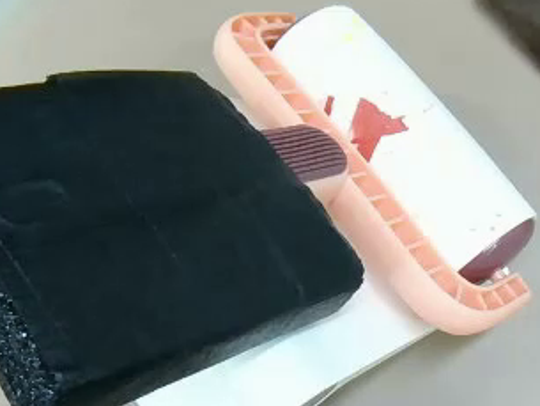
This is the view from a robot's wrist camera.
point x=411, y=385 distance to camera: 22.9 centimeters.
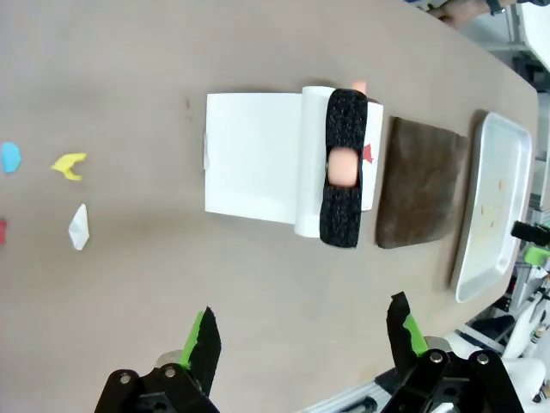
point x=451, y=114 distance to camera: 40.7 centimeters.
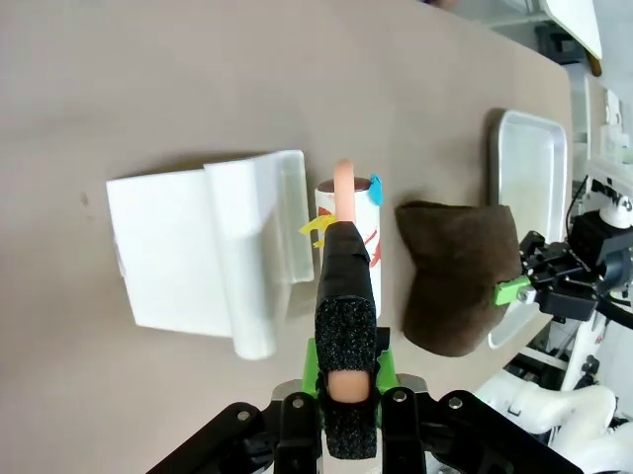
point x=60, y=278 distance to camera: 20.0 centimeters.
